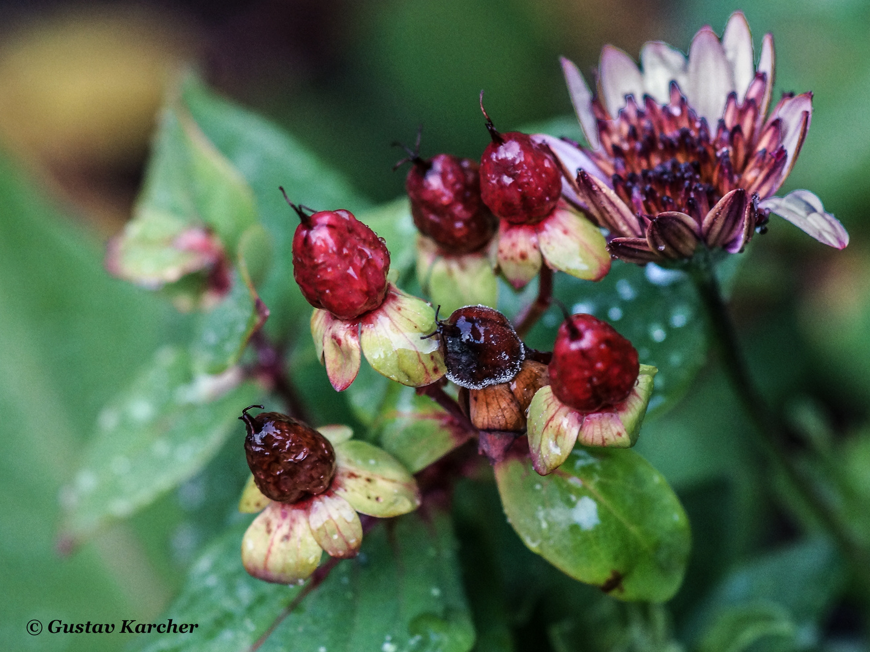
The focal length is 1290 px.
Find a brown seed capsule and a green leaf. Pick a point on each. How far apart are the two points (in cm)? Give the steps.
Brown seed capsule: pixel (286, 456), depth ~ 13.1 cm
Green leaf: pixel (264, 180), depth ~ 20.2 cm
Offset in the image plane ~ 3.8 cm
Depth offset = 20.2 - 13.1 = 7.1 cm
Straight-line distance = sqrt(offset in the image plane**2 + depth offset**2) = sqrt(3.8**2 + 7.1**2) = 8.1 cm
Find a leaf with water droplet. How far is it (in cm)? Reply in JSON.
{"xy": [153, 440], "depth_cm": 17.4}
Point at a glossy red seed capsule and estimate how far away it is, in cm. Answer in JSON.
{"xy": [518, 177], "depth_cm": 13.3}
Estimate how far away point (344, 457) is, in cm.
13.8
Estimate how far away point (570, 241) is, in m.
0.136
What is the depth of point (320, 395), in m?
0.199
